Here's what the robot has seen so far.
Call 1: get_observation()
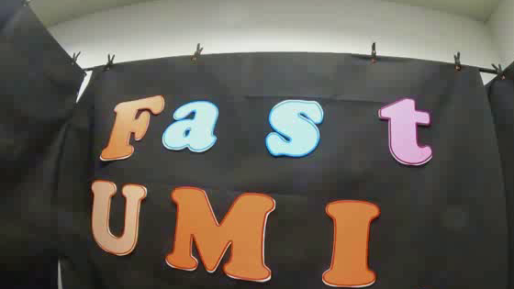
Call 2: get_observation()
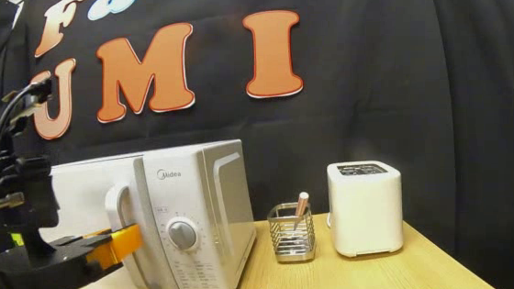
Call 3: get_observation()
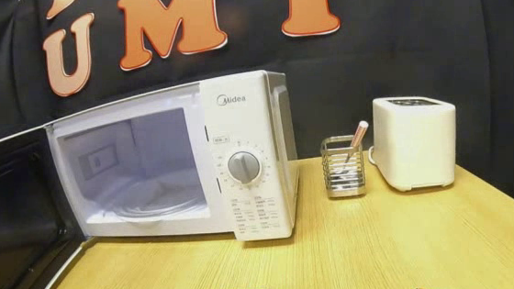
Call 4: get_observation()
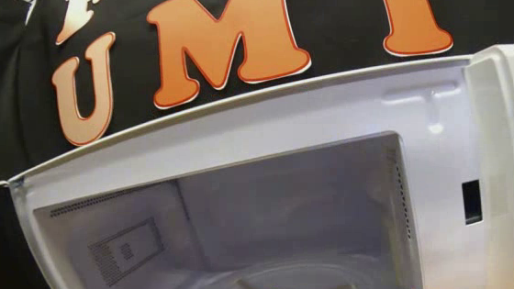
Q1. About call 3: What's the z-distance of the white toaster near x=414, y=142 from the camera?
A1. about 403 mm

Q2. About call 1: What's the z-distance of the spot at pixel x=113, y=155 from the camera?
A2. about 1058 mm

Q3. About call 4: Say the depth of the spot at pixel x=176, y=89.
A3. about 605 mm

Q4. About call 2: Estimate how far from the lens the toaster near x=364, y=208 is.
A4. about 420 mm

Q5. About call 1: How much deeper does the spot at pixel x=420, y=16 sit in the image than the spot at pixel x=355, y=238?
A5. about 1267 mm

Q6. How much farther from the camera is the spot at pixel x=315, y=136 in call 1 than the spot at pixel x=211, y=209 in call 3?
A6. 508 mm

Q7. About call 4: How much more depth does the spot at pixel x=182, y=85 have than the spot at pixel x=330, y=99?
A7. about 484 mm

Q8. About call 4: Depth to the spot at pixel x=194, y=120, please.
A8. about 131 mm

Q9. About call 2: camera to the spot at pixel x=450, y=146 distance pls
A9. about 708 mm

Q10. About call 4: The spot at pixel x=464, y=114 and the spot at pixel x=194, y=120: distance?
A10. about 119 mm

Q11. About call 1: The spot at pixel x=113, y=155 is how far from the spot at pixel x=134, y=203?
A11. about 250 mm

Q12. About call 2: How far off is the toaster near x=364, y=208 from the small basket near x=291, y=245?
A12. about 151 mm

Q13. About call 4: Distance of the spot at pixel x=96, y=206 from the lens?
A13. about 277 mm

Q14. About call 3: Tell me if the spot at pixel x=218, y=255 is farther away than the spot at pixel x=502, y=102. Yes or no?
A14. no

